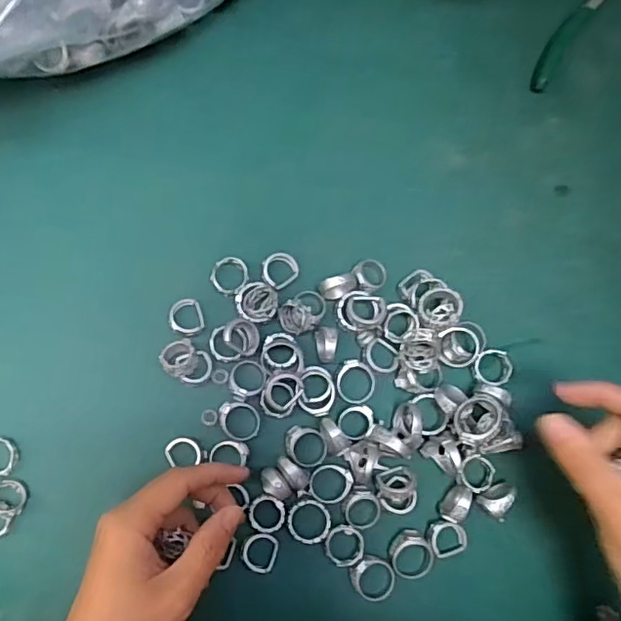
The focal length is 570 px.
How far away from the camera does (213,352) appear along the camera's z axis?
1.166ft

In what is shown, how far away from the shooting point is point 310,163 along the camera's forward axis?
1.358ft

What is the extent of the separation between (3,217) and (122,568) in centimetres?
24.9

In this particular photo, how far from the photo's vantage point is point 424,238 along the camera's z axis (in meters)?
0.411

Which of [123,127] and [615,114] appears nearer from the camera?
[123,127]

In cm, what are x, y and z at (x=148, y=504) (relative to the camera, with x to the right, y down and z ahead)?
(-7.9, 9.5, 25.8)

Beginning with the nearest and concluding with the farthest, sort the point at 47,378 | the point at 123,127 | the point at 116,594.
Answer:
1. the point at 116,594
2. the point at 47,378
3. the point at 123,127

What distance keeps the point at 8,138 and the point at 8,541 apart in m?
0.259

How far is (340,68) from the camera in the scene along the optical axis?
426mm

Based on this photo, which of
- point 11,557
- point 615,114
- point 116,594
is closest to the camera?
point 116,594

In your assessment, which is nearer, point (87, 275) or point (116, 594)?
point (116, 594)

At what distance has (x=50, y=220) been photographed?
37.5 centimetres

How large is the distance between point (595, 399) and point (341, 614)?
0.633 feet

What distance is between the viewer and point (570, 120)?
44.2cm

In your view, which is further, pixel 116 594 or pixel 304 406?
pixel 304 406

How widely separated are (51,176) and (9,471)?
0.648ft

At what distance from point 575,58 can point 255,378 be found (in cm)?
31.4

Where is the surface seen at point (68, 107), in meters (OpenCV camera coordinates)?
(-0.163, -0.133, 0.382)

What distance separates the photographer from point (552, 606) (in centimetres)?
35.2

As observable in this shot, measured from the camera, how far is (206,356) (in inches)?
14.03

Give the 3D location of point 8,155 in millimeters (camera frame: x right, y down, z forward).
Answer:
(-199, -101, 364)

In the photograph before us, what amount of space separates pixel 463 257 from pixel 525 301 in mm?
51

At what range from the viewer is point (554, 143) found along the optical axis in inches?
17.18
